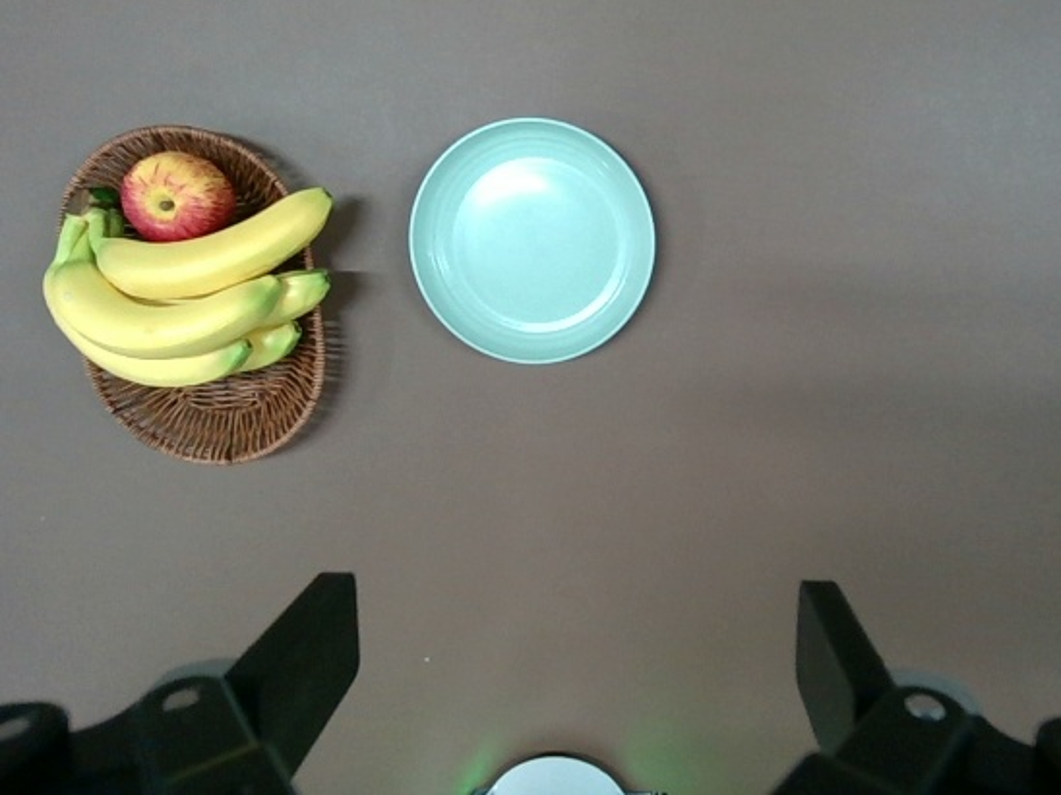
Operator: What's the mint-green plate's width? [inches] Format: JSON
Robot: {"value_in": 7.8}
Operator: What's the z-distance of the brown wicker basket from the camera? [inches] Format: JSON
Robot: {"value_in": 25.4}
Operator: Need depth of the mint-green plate from the camera. [inches] Format: JSON
Robot: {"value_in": 24.6}
